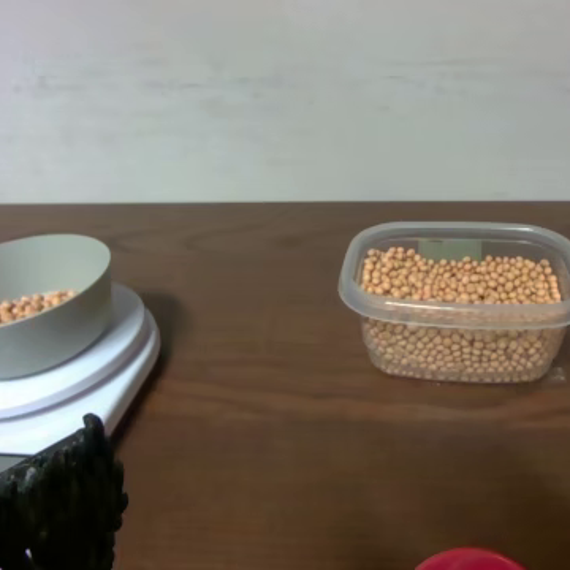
Please tell me the depth of the bowl at (59, 262) as seen from the camera. Measure in cm. Roughly is fine.
=> 37 cm
is the gripper right of the bowl at (59, 262)
=> Yep
